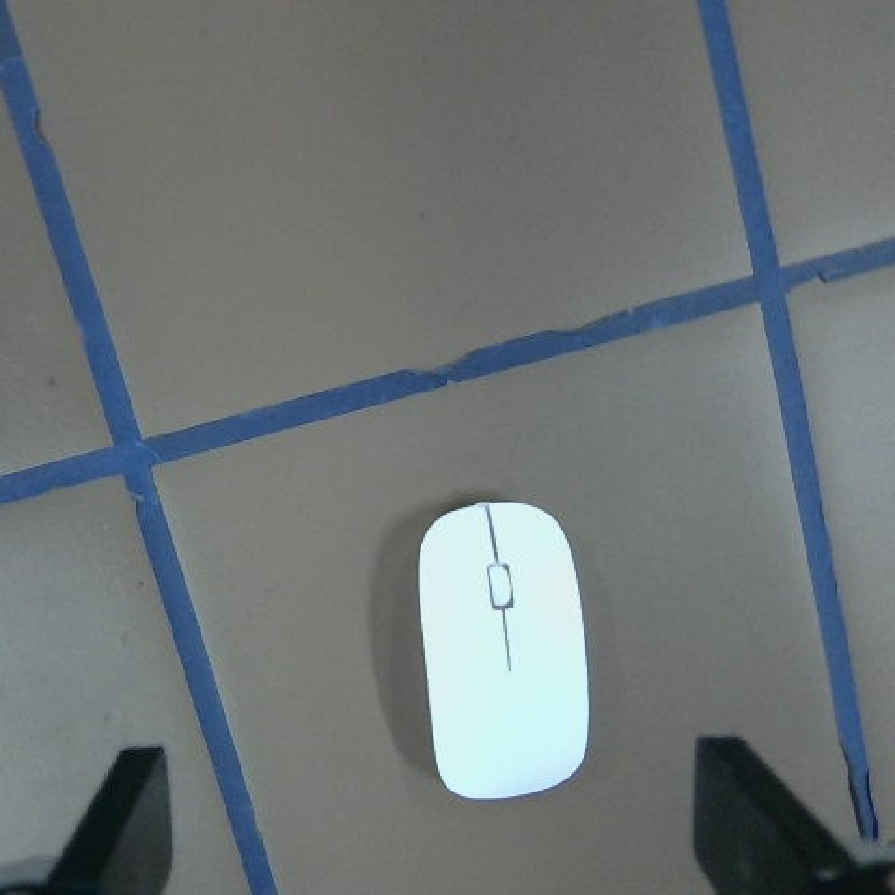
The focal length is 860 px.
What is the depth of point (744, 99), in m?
0.30
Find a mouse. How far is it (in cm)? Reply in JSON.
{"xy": [500, 597], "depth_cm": 30.2}
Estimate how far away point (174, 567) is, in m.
0.31
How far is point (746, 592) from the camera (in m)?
0.33
